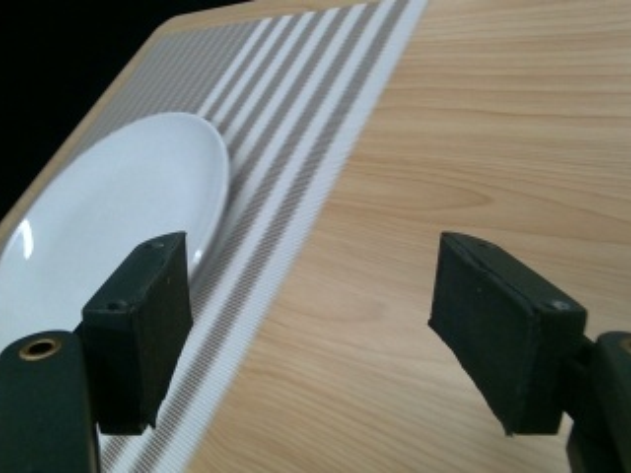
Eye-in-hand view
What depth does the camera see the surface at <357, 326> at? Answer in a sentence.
Looking through the camera, the surface at <357, 326> is about 7in away.
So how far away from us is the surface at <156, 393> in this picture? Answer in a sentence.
Measured from the camera, the surface at <156, 393> is 3in away.
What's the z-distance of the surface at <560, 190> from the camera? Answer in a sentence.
As far as I can tell, the surface at <560, 190> is 7in from the camera.
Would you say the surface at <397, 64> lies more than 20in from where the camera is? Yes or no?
No
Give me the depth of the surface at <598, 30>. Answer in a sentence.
From the lens, the surface at <598, 30> is about 9in away.
